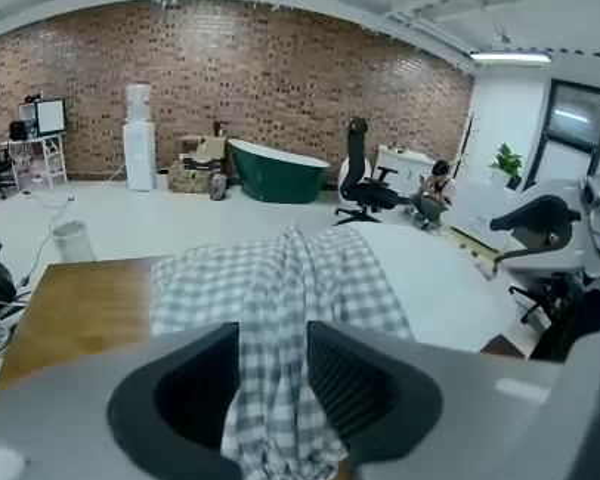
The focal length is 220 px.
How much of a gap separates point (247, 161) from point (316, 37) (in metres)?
1.885

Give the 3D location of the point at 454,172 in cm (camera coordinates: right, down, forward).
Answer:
(288.2, -117.4, 367.6)

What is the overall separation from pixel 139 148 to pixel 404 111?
12.244ft

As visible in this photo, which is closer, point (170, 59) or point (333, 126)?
point (170, 59)

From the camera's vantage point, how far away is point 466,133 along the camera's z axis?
134.85 inches

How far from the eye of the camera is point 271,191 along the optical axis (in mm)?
2519

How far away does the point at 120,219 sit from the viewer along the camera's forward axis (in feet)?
5.557

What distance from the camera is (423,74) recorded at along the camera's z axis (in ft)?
9.228

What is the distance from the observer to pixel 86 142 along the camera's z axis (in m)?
1.973

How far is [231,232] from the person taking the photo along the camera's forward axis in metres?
1.911

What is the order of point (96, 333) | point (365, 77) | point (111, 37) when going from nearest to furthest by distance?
point (96, 333) < point (111, 37) < point (365, 77)

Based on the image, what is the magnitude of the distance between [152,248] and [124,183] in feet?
5.241

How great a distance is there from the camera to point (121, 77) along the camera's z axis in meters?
1.758

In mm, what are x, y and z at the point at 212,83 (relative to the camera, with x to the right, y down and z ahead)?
(-1018, -1865, 2161)

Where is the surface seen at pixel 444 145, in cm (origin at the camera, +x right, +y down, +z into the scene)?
(267.9, -164.6, 358.8)

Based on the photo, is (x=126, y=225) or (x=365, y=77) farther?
(x=365, y=77)

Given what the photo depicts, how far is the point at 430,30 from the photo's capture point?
88.16 inches

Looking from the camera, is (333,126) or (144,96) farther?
(333,126)

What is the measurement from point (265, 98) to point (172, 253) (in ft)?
7.097

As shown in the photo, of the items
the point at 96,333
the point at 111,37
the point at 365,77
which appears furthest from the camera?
the point at 365,77

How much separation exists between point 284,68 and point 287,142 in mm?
957

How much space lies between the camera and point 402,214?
3040mm

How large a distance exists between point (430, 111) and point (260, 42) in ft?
9.514
